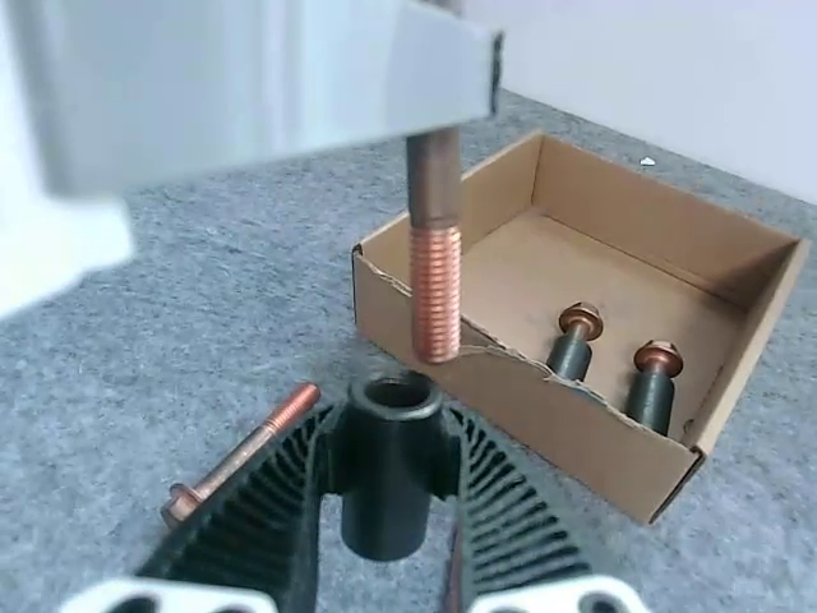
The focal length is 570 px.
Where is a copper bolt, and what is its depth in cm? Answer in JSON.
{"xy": [185, 498], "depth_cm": 19.8}
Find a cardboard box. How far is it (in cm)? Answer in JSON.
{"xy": [563, 226], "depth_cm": 35.3}
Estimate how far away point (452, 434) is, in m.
0.11
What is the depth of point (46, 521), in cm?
20.2
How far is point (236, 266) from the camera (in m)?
0.31
